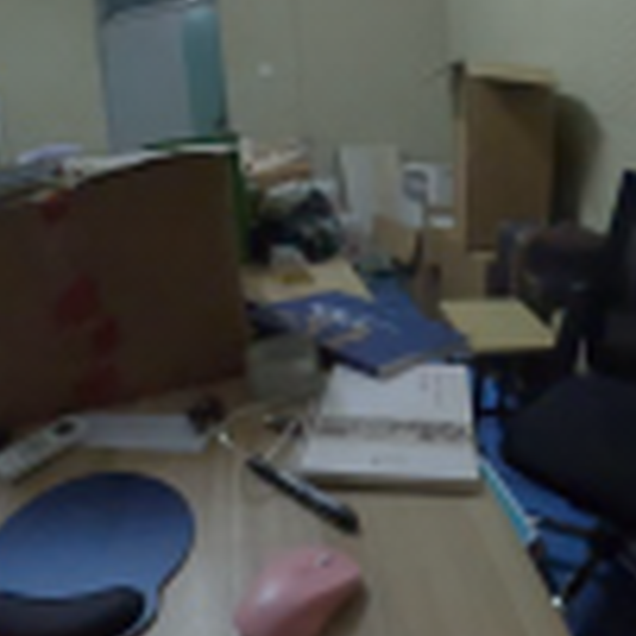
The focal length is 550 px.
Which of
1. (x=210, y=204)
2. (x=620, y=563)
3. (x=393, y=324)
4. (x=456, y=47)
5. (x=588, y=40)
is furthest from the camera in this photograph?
(x=456, y=47)

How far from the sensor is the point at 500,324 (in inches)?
65.73

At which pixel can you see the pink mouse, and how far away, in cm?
(299, 601), 34.5 cm

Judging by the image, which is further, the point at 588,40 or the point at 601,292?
the point at 588,40

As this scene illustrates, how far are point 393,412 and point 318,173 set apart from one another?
3.42 m

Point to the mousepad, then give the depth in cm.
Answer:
(85, 557), 44.1 cm

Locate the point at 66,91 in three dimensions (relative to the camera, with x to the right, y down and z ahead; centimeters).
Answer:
(-174.5, -176.3, 343.9)

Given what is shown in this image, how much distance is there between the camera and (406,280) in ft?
11.59

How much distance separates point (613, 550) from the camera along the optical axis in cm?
110.6

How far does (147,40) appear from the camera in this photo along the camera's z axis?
3417 mm

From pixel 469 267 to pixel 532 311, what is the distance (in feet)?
1.74

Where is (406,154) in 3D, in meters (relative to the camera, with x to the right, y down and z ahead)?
(0.617, -1.204, 3.818)

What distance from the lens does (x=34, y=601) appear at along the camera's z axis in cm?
37.3

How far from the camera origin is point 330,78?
11.844 feet

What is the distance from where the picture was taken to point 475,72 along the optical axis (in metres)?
1.92

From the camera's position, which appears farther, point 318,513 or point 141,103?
point 141,103

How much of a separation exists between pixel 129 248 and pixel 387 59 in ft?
11.45

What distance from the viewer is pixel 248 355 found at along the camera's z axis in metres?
0.71

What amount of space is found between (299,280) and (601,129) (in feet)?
5.05
